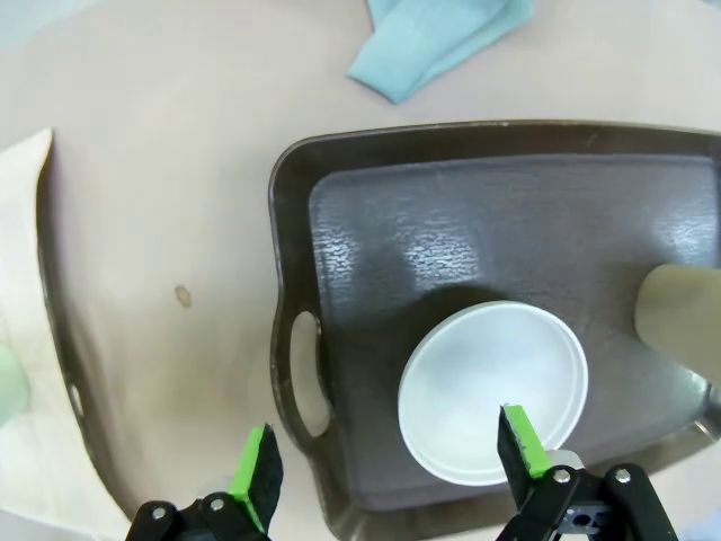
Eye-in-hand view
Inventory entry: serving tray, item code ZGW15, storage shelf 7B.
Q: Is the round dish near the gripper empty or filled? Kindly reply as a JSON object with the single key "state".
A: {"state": "empty"}
Q: What depth would a depth sensor at the camera report for the dark tray at [451, 225]? Answer in centimeters.
A: Approximately 25.1 centimeters.
Q: Depth of the round matte white bowl at [495, 389] from the viewer? Answer in centimeters.
A: Approximately 22.7 centimeters.
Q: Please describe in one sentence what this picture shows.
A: A gripper with green-lined fingers is positioned over a dark tray holding a white bowl and a beige cup-like object, with a teal cloth and part of a pale tray-like object nearby on a light surface.
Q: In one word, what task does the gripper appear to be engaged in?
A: Grasping
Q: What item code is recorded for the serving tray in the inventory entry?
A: The recorded item code is ZGW15.
